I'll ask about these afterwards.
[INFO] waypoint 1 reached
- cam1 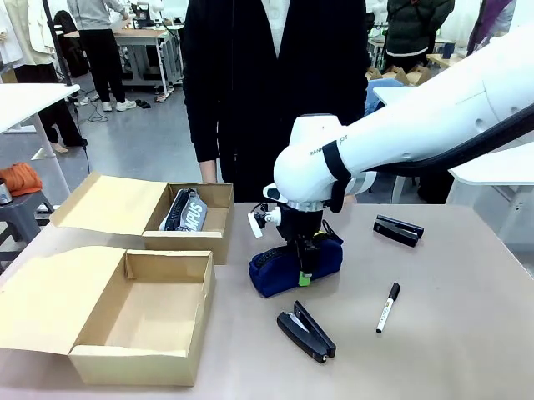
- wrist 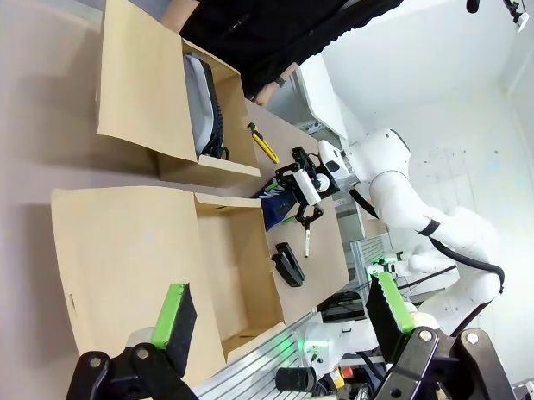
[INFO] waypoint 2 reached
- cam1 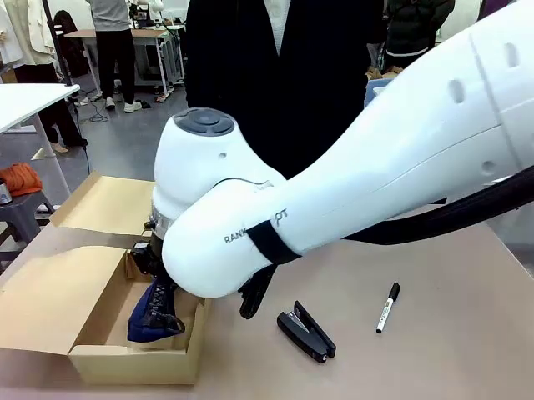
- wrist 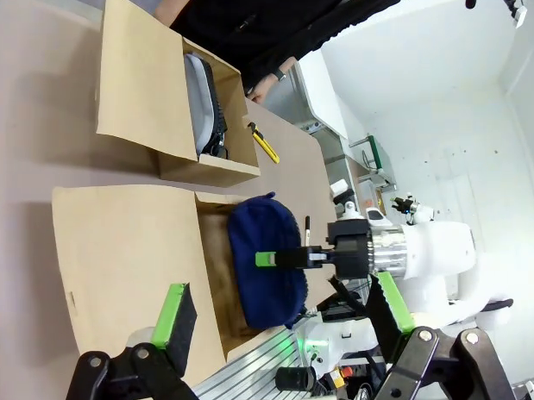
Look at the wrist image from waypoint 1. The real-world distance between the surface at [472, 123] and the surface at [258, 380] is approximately 3.45 m.
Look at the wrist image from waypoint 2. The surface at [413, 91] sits 3.06 m from the camera.
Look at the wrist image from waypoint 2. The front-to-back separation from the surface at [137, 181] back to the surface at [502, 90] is 2.28 m.
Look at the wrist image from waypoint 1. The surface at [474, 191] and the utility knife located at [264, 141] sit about 3.00 m from each other.
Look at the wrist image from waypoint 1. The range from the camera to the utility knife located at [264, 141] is 0.85 m.
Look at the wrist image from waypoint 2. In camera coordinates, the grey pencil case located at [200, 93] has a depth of 0.50 m.
